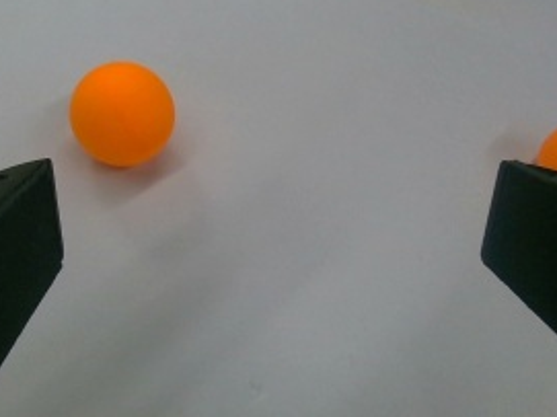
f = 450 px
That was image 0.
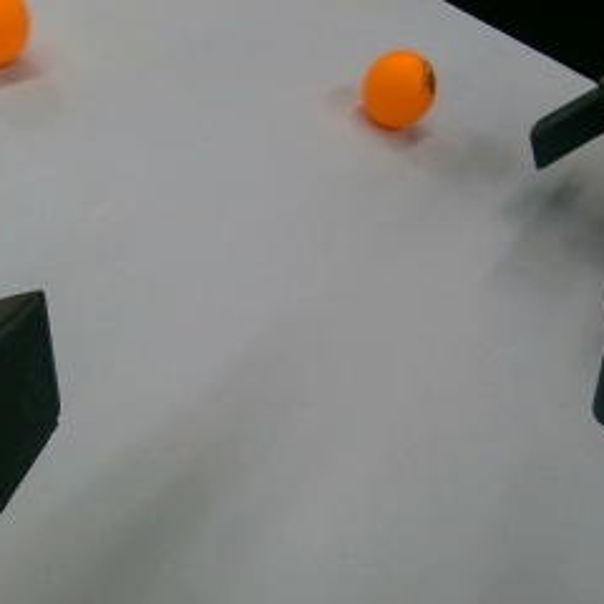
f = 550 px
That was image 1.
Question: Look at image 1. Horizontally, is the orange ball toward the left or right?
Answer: Right.

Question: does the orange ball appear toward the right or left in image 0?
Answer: Left.

